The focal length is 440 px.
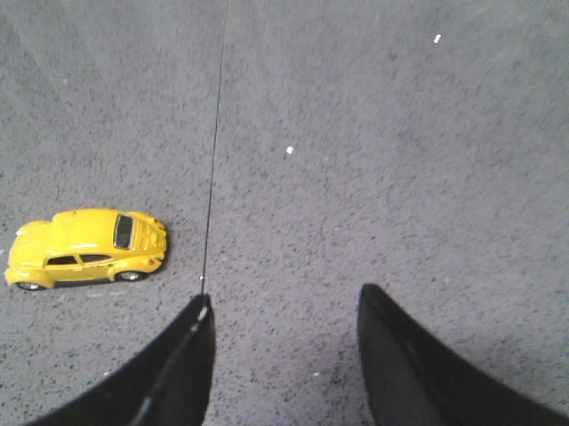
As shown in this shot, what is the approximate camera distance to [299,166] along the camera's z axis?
0.357 m

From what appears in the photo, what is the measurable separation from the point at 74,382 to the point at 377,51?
0.377 meters

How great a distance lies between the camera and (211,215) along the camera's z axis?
13.20 inches

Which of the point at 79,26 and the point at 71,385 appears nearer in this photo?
the point at 71,385

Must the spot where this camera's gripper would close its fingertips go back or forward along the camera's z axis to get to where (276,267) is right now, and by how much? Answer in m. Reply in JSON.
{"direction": "forward", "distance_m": 0.189}

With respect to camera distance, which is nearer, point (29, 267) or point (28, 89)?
point (29, 267)

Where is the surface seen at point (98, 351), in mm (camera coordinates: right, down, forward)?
(-117, 95, 281)

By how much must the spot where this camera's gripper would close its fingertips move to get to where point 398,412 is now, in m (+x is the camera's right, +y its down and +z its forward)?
(0.020, 0.009, -0.031)

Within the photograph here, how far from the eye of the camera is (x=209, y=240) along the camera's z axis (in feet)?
1.059

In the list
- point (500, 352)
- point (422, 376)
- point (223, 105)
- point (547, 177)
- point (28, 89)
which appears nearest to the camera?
point (422, 376)

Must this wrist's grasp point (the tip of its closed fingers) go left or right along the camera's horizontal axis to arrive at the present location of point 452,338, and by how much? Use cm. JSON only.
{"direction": "right", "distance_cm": 10.2}

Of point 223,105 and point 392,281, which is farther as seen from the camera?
point 223,105

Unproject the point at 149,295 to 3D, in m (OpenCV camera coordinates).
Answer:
(-0.090, 0.064, 0.301)

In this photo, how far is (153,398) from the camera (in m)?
0.070

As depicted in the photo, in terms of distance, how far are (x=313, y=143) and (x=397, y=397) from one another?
298 millimetres

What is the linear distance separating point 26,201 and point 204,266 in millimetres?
164

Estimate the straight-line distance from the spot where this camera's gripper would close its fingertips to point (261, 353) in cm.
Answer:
16.9

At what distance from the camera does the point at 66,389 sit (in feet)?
0.882

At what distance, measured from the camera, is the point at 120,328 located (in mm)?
289

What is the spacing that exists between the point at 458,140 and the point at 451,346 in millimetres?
172

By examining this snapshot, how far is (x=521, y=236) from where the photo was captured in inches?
12.10

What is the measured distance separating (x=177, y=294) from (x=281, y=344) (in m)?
0.080

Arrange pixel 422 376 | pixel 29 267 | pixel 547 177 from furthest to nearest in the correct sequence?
pixel 547 177, pixel 29 267, pixel 422 376

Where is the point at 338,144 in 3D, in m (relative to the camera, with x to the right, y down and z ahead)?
(0.048, -0.049, 0.368)

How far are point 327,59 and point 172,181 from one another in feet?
0.648

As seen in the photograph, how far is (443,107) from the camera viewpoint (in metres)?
0.384

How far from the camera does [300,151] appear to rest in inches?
14.41
